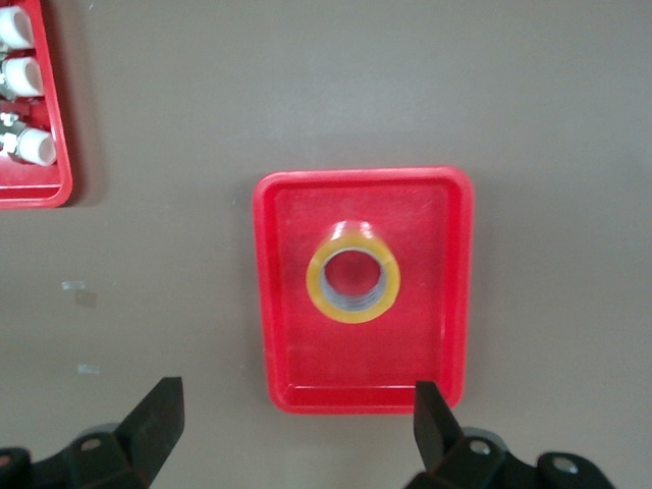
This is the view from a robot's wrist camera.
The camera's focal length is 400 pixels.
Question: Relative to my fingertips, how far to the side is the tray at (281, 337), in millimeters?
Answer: Left: 50 mm

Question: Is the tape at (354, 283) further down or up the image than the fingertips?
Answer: Up

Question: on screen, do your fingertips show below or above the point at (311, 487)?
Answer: Above

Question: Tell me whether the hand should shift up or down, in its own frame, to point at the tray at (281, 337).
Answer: Down

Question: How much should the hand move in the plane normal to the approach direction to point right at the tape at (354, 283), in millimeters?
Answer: Right: 48 mm; down: 33 mm

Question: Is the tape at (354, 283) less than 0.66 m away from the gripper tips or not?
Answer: Yes

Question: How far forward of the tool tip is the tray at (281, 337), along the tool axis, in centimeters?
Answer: 36.9 cm

